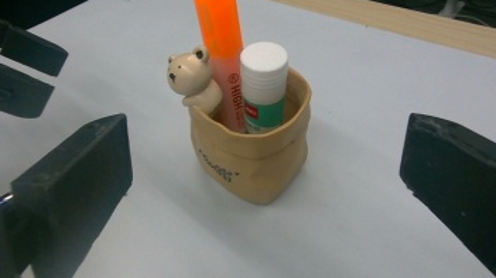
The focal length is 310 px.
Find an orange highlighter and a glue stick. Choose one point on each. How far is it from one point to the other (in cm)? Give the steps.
Orange highlighter: pixel (215, 2), depth ≈ 17.3 cm
Glue stick: pixel (263, 57), depth ≈ 16.2 cm
Gap in the image plane ≈ 4.2 cm
Depth gap = 17.3 - 16.2 = 1.1 cm
Straight-line distance = √(gap in the image plane² + depth gap²) = √(4.2² + 1.1²) = 4.3 cm
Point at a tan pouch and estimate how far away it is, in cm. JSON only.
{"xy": [253, 161], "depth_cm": 17.6}
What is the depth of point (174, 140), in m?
0.266
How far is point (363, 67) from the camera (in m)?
0.304
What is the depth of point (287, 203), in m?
0.214
